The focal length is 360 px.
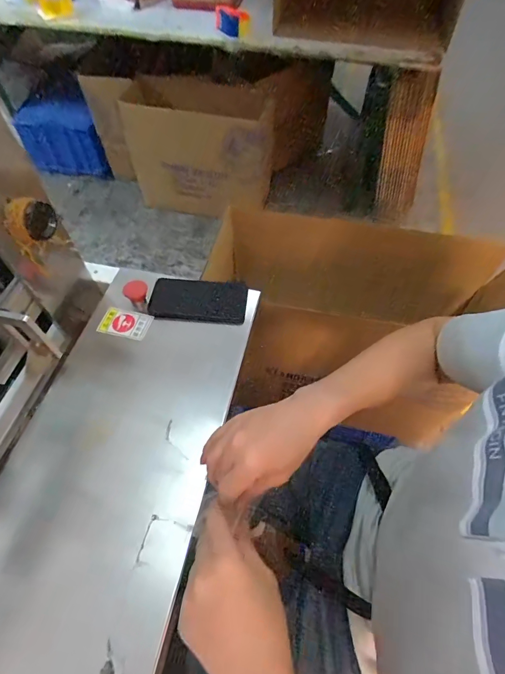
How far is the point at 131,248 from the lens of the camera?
177.7cm

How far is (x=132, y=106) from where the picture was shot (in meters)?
1.502

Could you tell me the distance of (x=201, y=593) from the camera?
0.278 metres

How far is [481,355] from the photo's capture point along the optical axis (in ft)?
1.320

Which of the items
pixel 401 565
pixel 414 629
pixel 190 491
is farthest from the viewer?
pixel 190 491

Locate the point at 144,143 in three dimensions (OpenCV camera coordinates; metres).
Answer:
(-0.498, -0.890, 1.644)

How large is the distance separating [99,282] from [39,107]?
5.643 feet

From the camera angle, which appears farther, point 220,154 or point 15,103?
point 15,103

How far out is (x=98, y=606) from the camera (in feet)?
1.263

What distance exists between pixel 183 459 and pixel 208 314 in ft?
0.789

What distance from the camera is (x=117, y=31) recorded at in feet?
4.661

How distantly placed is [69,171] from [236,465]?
2138 mm

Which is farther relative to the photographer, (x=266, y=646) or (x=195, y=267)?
(x=195, y=267)

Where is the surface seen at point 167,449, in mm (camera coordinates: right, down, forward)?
(-112, 147, 467)

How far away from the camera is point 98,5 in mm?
1498

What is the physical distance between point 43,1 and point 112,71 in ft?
1.010

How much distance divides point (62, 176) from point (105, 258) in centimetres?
64.9

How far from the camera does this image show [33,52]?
1.573m

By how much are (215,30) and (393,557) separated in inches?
70.58

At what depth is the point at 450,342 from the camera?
42.4 cm

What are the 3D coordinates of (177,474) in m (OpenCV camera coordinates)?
(-0.093, 0.172, 0.448)

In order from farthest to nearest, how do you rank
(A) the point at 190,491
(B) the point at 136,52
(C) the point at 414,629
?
(B) the point at 136,52 > (A) the point at 190,491 > (C) the point at 414,629

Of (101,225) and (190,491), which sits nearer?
(190,491)
